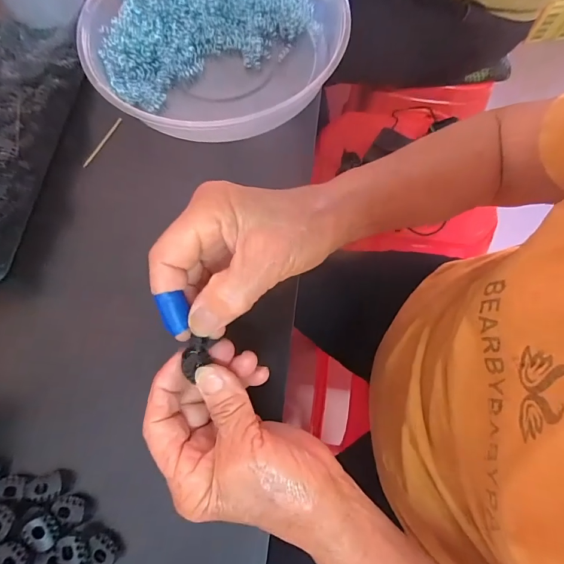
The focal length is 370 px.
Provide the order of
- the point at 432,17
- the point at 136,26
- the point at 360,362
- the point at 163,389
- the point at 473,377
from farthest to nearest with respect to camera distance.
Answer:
the point at 432,17
the point at 360,362
the point at 136,26
the point at 473,377
the point at 163,389

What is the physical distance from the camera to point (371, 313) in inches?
20.37

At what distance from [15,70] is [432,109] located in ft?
2.465

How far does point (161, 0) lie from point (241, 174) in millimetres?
171

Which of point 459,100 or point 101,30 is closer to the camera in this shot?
point 101,30

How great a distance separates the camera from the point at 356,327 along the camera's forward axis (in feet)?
1.696

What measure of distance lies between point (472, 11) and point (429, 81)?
0.515ft

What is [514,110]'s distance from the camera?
292mm

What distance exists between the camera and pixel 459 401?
27.0cm

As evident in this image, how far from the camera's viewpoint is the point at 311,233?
0.197 m

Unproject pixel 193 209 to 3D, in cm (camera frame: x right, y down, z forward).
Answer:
(-4.5, -3.6, 19.1)

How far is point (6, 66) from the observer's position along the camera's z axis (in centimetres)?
33.3

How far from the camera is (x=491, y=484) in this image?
227mm

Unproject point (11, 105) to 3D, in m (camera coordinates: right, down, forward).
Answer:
(-0.216, -0.140, 0.304)

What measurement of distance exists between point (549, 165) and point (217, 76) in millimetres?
291

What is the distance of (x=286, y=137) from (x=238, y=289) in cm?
23.6

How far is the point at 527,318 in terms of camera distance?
0.749 ft

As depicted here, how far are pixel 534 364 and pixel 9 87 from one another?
44.7 centimetres

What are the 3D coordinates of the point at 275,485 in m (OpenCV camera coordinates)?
(-0.003, 0.102, 0.179)

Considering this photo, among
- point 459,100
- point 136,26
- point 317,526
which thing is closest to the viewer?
point 317,526

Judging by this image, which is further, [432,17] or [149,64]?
[432,17]

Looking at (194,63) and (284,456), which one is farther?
(194,63)

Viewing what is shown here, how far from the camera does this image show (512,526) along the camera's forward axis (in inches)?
7.85
